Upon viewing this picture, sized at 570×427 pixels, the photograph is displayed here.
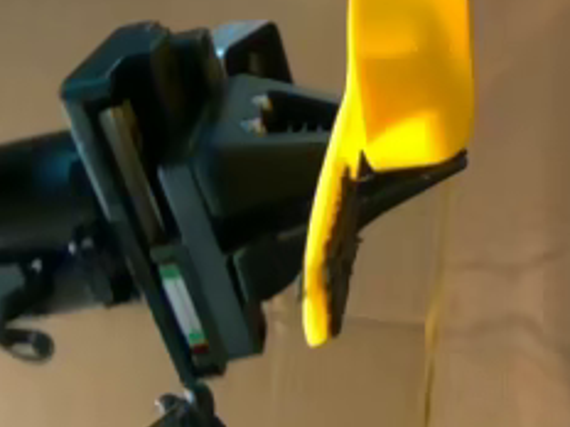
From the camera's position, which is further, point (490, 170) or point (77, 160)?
point (490, 170)

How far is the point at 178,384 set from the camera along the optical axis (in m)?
0.953

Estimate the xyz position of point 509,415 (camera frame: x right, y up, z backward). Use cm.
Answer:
(17.7, -16.0, -61.6)

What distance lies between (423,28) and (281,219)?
0.070m

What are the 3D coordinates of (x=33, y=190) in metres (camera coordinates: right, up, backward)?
(-0.068, 0.007, -0.243)

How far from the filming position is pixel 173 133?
0.238 meters

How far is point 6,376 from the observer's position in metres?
0.949

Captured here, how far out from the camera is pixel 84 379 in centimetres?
95.0

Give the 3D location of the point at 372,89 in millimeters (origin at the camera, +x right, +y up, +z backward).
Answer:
(23, 33, -209)

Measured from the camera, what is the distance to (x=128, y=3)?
978 millimetres

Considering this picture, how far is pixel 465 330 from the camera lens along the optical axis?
2.581 feet

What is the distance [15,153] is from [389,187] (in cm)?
10.9

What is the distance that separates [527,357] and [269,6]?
570 millimetres

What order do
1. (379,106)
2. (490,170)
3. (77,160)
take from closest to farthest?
(379,106)
(77,160)
(490,170)

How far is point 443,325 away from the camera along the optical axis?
0.900 m

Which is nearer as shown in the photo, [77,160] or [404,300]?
[77,160]

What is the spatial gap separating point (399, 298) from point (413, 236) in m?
0.075

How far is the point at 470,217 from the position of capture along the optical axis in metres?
0.819

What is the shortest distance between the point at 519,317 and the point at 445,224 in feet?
1.085

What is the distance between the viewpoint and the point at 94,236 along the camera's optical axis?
0.239m

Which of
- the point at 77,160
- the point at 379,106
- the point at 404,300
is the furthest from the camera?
the point at 404,300

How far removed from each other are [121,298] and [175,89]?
0.207 ft

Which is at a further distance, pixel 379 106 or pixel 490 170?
pixel 490 170
